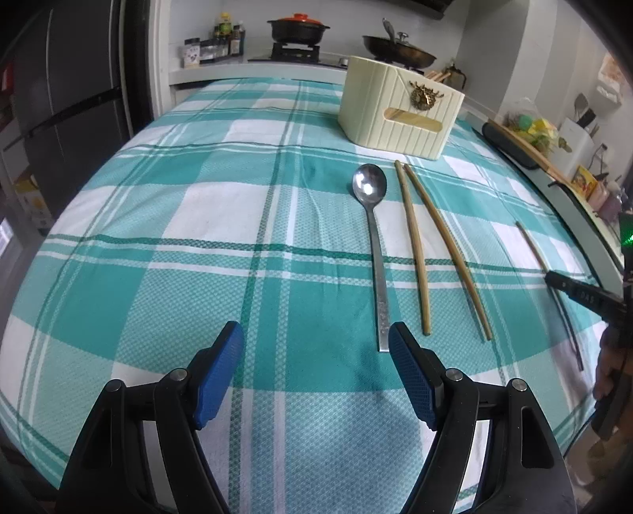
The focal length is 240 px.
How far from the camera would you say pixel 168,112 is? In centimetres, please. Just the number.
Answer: 35.6
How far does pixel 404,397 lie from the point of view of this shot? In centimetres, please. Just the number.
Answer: 11.4
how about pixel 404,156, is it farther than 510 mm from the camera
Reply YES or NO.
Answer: NO
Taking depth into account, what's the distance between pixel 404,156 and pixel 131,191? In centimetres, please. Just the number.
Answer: 34.7
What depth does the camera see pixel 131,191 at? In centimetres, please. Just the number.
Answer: 19.2
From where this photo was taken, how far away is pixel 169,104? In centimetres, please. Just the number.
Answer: 56.6
